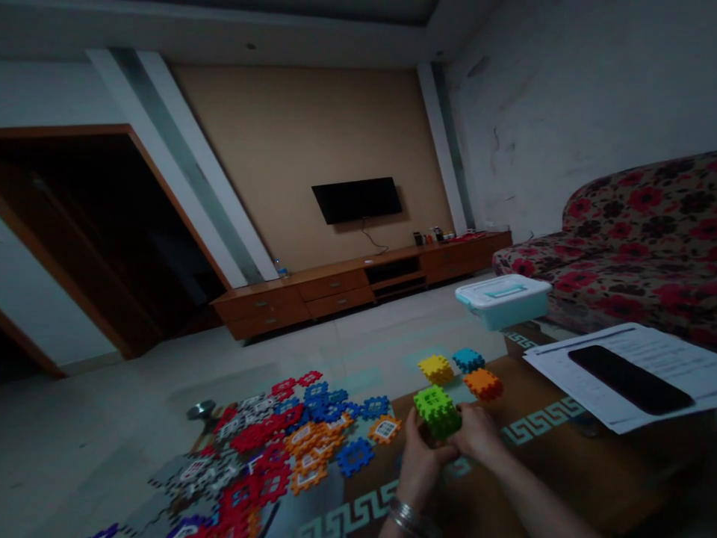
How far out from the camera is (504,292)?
61.1 cm

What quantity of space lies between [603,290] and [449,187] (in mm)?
2057

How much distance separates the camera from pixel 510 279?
0.671 meters

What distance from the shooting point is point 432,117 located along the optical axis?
2023 millimetres

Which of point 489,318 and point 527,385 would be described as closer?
point 489,318

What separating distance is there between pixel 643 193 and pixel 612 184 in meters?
0.160

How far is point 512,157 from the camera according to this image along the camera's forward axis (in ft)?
5.564

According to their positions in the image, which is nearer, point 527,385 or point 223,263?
point 527,385

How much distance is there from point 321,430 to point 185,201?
218.2 centimetres

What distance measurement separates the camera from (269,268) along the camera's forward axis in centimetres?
232.8

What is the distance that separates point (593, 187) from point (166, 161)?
2.709 meters

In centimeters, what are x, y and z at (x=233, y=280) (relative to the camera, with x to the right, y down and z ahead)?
(-106.3, 13.5, 243.2)

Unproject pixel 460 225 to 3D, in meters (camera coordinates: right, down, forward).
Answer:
(1.170, -0.663, 2.531)

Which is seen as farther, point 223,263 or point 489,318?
point 223,263

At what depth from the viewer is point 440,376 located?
47.4cm

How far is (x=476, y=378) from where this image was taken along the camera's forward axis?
422mm

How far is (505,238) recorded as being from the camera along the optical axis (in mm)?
2225

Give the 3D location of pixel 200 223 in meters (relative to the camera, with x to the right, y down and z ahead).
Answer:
(-1.142, -0.456, 2.093)

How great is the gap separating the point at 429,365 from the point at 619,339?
0.446 m

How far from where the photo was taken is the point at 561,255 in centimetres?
105.8

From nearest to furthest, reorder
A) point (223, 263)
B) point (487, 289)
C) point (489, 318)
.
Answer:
point (489, 318), point (487, 289), point (223, 263)

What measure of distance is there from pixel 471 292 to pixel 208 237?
2127 millimetres

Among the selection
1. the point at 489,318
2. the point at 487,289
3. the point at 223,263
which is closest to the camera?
the point at 489,318
